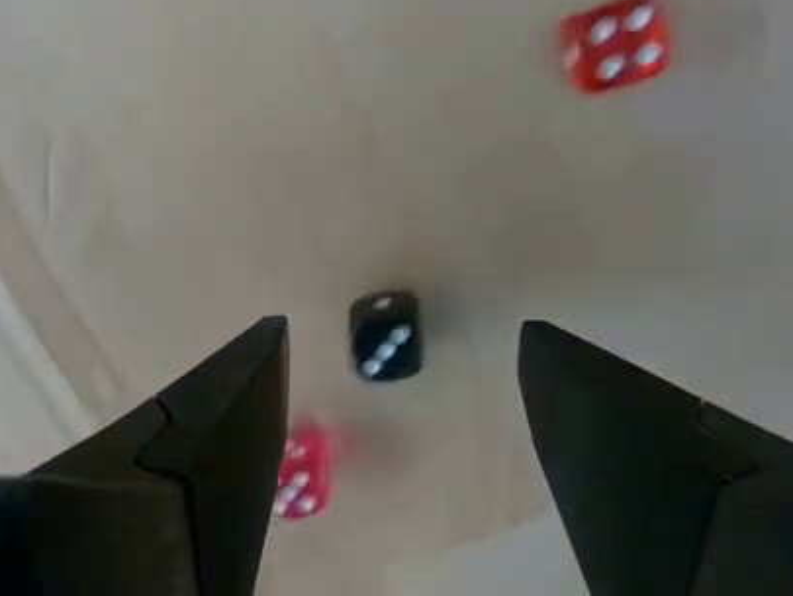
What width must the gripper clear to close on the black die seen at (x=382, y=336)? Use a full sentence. The width across the black die seen at (x=382, y=336) works out to 13 millimeters.
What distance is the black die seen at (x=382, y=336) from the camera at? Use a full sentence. The camera sees the black die seen at (x=382, y=336) at a depth of 120 millimeters.
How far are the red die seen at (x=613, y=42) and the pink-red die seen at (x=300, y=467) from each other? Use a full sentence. The distance of the red die seen at (x=613, y=42) from the pink-red die seen at (x=300, y=467) is about 102 millimeters.
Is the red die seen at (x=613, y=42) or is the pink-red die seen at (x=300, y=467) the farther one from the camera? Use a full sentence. Given the red die seen at (x=613, y=42) and the pink-red die seen at (x=300, y=467), the farther one from the lens is the pink-red die.
